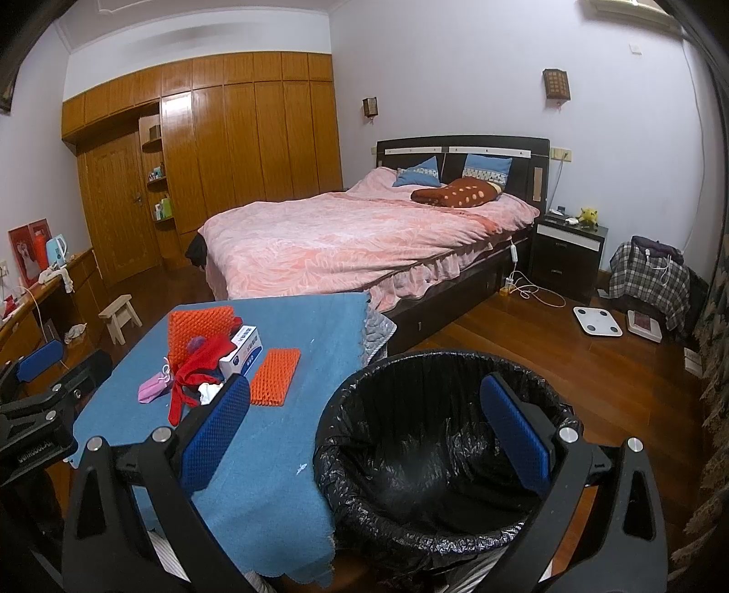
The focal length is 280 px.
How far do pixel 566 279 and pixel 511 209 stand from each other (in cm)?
57.9

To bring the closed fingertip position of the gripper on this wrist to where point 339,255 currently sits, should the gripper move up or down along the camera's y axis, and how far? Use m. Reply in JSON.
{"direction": "up", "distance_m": 0.190}

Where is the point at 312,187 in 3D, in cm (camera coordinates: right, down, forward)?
(-71.1, -148.2, 344.1)

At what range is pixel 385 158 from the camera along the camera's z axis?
277.8 centimetres

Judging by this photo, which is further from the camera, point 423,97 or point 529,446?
point 423,97

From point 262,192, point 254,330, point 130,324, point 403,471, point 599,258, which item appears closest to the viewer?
point 403,471

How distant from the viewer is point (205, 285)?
7.172 ft

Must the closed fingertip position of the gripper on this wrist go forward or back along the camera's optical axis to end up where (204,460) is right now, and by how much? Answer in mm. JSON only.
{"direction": "back", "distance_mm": 60}

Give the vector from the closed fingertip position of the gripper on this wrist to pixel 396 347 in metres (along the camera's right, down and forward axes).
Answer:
(0.128, 0.166, 1.040)

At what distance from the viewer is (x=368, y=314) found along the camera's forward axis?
622mm

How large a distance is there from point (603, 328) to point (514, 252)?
726 mm

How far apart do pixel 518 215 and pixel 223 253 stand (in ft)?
5.561

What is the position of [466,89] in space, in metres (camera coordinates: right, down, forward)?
(0.860, -1.799, 1.781)

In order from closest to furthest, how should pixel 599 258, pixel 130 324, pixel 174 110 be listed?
pixel 599 258
pixel 130 324
pixel 174 110

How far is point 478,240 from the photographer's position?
1293 mm

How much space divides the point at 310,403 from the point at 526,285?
1.745 metres

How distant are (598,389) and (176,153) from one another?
389.7 cm

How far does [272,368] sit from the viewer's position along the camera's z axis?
17.48 inches

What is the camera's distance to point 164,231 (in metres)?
2.613

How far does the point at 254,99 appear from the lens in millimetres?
2490

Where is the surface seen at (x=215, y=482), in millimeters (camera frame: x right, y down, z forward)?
(-190, 230, 258)

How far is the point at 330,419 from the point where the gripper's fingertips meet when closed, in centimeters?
23.5

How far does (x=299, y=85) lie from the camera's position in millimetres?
2709

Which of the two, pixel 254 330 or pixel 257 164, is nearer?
pixel 254 330

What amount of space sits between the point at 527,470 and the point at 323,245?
99.6 centimetres

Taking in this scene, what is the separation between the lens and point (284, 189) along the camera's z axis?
3.219 meters

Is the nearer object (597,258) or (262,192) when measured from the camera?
(597,258)
